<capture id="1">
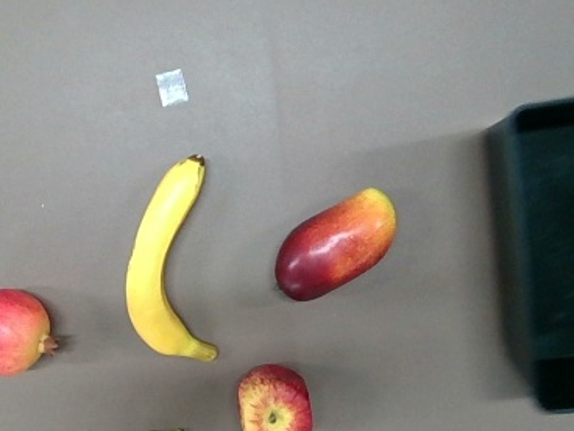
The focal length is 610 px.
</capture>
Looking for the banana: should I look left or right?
left
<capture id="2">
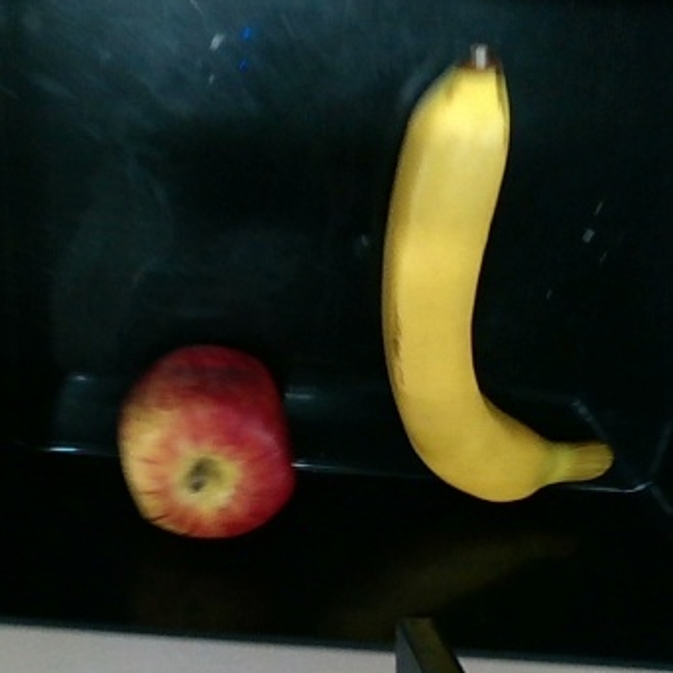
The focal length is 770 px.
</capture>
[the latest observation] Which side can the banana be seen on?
right
